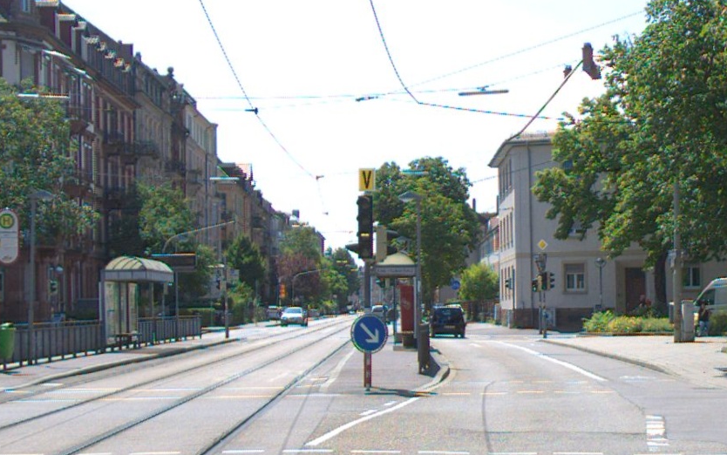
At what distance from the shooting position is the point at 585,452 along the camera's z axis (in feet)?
48.7

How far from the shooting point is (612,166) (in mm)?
70846

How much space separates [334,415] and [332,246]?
15.0 feet

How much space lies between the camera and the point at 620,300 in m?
78.5

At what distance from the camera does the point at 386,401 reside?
24156 millimetres

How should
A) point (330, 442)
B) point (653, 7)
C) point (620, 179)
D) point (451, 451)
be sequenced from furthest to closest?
point (620, 179) → point (653, 7) → point (330, 442) → point (451, 451)

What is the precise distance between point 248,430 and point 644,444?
5480 millimetres

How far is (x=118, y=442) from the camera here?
678 inches

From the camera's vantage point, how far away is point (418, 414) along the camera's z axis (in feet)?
69.9

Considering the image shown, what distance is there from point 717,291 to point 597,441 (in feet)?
158

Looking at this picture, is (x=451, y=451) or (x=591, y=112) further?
(x=591, y=112)

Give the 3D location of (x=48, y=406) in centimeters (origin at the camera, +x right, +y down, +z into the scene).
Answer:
(-539, 296, 2505)

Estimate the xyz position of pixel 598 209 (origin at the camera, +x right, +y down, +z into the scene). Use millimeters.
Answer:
(13291, -999, 78940)

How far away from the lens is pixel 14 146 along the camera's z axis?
2249 inches

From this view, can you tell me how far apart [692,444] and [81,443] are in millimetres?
7191

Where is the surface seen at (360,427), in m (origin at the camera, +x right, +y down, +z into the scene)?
(-0.04, 2.48, 18.34)

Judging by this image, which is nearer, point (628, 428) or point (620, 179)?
point (628, 428)

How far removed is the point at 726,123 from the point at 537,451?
17.5 meters

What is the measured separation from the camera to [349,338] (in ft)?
80.3

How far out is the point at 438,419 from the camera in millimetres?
19987

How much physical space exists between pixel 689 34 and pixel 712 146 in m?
2.55

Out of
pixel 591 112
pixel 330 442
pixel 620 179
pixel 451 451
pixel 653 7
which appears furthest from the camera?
pixel 591 112
